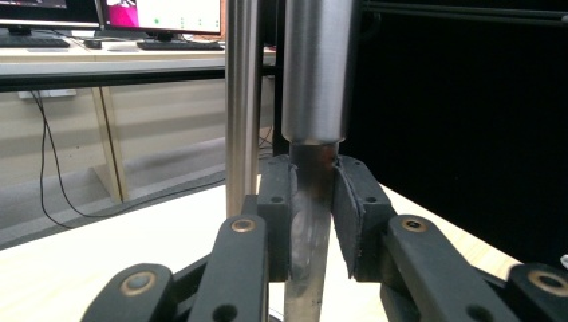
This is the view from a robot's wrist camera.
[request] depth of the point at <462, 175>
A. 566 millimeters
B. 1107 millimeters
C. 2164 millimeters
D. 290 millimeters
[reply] B
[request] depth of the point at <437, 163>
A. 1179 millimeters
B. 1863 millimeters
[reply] A
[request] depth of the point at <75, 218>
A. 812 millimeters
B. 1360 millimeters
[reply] B
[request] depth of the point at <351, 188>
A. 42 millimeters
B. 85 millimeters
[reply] B
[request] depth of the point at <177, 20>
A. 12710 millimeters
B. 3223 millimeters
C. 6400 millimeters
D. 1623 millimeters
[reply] D
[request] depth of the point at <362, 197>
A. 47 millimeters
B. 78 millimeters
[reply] B
